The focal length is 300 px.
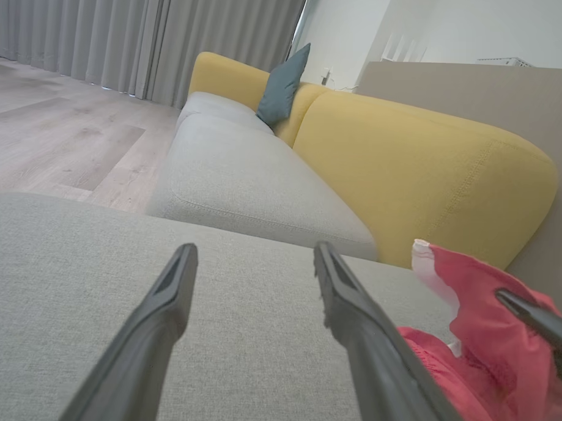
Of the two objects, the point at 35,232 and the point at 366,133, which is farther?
the point at 366,133

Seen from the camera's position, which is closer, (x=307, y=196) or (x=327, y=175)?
(x=307, y=196)

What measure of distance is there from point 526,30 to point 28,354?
177.7cm

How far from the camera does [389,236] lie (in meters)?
0.818

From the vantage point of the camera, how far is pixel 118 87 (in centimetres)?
323.9

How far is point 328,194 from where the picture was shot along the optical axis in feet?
3.115

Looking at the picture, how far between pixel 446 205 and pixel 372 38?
1.493 m

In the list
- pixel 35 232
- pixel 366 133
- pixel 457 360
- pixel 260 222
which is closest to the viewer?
pixel 457 360

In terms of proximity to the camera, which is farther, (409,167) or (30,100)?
(30,100)

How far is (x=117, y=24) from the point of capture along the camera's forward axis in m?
2.996

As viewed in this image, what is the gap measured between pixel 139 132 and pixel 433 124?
191.8cm

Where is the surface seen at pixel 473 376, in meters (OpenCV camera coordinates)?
(0.164, 0.142, 0.256)

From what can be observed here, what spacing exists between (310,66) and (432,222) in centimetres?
242.9

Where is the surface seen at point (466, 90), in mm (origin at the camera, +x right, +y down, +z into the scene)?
(660, -430, 1130)

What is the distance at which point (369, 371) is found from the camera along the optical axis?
66 millimetres

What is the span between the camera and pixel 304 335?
0.987 ft

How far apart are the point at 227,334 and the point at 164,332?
0.217 metres

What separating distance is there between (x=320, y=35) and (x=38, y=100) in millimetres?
2297

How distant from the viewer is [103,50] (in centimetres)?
306.5

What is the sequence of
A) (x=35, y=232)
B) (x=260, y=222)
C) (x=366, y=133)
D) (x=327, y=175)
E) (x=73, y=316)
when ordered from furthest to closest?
(x=327, y=175) → (x=366, y=133) → (x=260, y=222) → (x=35, y=232) → (x=73, y=316)

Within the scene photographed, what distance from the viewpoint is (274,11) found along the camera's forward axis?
3.357 metres

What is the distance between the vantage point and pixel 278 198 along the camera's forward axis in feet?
2.388

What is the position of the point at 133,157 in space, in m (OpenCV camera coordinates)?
(-0.830, -0.302, 1.630)
